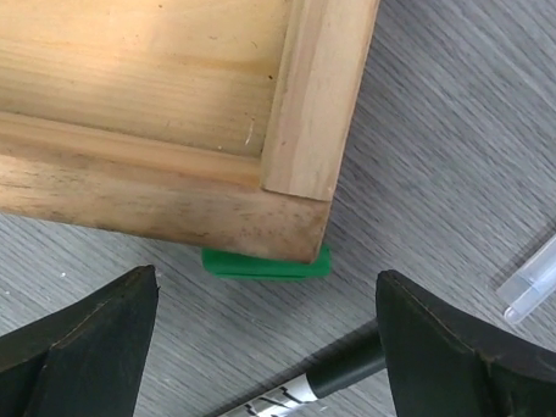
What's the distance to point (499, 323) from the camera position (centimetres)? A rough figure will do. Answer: about 17 cm
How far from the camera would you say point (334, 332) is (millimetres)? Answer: about 172 mm
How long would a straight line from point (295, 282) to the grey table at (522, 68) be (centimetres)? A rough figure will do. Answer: about 10 cm
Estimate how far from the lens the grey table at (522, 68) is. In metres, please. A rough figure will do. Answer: about 0.15 m
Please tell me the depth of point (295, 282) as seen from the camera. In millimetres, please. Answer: about 167 mm
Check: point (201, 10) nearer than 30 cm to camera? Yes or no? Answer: yes
